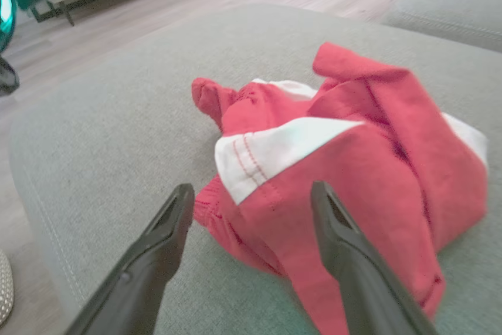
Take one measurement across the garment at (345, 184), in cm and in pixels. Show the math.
Physical span ~ 15.2 cm
Endpoints: (242, 88), (441, 274)
Apparent span = sqrt((441 - 242)**2 + (274 - 88)**2) = 272 px
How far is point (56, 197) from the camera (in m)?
0.274
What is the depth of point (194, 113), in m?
0.294
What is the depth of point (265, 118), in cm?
17.5
